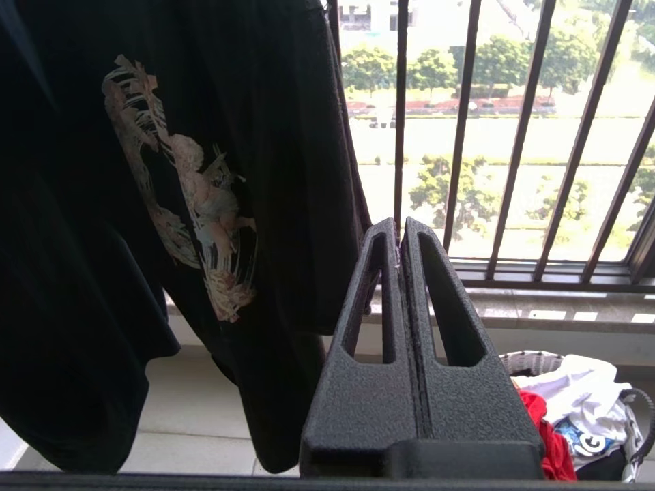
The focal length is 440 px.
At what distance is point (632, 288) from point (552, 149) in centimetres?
47.5

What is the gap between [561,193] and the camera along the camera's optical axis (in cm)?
97.0

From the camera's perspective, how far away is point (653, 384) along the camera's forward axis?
1.20m

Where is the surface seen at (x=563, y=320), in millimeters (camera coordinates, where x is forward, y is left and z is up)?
(1092, -605, -191)

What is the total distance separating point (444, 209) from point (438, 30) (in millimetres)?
412

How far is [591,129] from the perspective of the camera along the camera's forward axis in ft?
2.88

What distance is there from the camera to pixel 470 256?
3.846 feet

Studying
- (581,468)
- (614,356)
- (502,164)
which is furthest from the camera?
(614,356)

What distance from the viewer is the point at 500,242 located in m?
1.07

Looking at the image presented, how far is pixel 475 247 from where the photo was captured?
3.756 feet

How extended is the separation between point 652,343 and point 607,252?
26.9 cm

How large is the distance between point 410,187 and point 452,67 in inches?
11.54

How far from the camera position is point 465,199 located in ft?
3.42

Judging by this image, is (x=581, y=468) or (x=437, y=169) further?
(x=437, y=169)

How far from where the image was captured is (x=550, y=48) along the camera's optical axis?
2.582 feet

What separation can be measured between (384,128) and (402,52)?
0.537ft

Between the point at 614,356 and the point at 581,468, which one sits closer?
the point at 581,468

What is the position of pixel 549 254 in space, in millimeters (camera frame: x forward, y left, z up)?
(1074, -558, -21)

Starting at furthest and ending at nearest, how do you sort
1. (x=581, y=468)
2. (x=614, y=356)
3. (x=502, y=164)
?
1. (x=614, y=356)
2. (x=502, y=164)
3. (x=581, y=468)

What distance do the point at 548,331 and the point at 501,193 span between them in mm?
409

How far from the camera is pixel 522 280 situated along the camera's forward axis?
1132mm

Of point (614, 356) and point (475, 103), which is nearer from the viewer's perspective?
point (475, 103)

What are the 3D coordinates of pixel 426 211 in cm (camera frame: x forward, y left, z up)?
(108.0, -24.3, 8.6)
